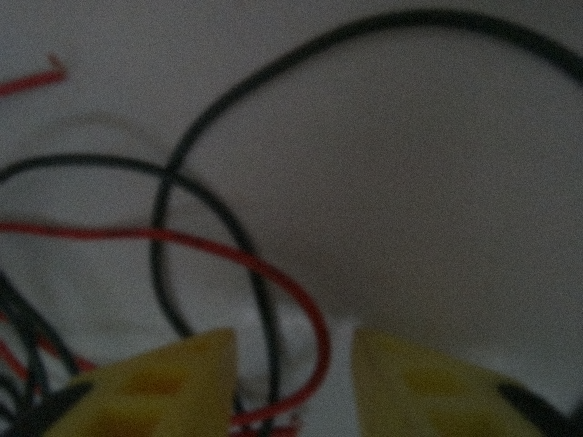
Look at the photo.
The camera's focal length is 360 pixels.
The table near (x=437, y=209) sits 9 centimetres from the camera.
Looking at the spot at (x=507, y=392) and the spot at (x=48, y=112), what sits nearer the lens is the spot at (x=507, y=392).
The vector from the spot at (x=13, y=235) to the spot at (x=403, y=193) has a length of 14 centimetres.
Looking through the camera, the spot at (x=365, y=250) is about 9 centimetres away.
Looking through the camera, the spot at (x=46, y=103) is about 11 centimetres away.
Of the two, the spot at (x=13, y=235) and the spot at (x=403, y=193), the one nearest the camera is the spot at (x=403, y=193).
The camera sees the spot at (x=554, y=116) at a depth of 7 centimetres.
